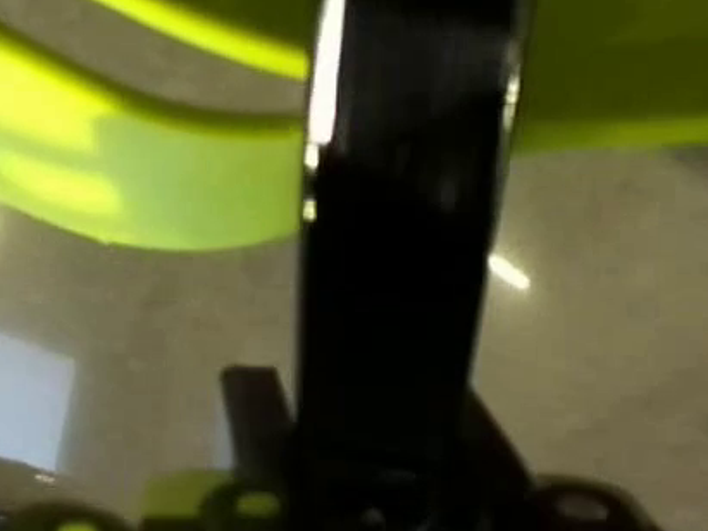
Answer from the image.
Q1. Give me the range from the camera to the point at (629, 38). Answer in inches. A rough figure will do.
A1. 6 in

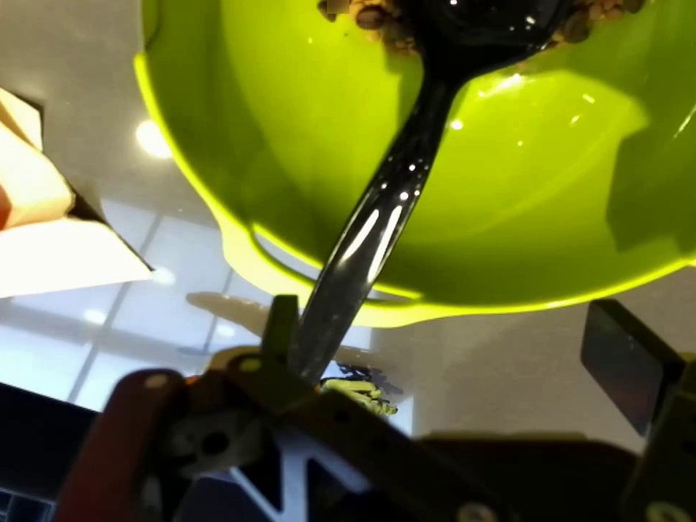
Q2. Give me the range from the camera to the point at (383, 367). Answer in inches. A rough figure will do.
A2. 18 in

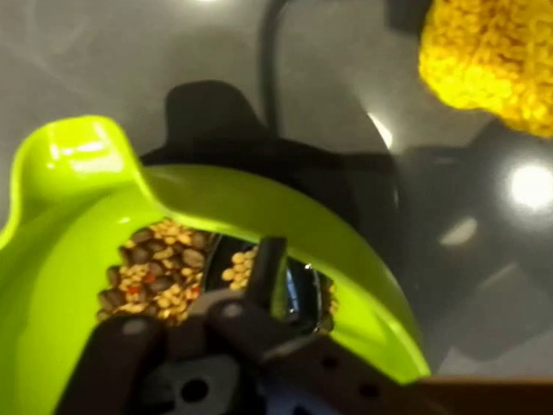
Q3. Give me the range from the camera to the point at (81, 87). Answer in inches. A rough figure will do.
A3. 10 in

